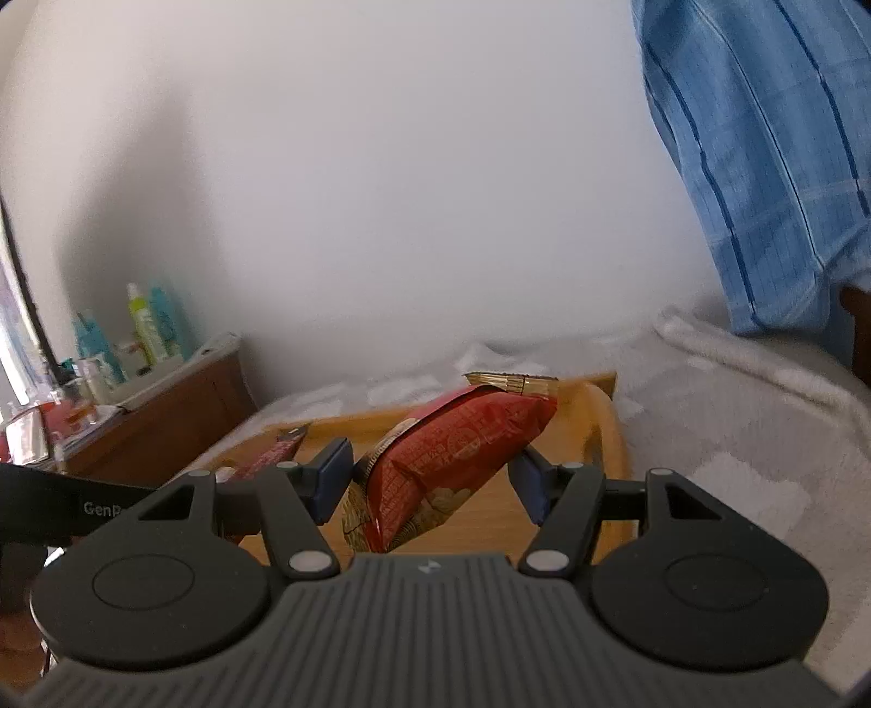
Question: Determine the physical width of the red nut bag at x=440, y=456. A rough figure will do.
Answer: 3 cm

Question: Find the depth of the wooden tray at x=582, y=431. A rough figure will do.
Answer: 25 cm

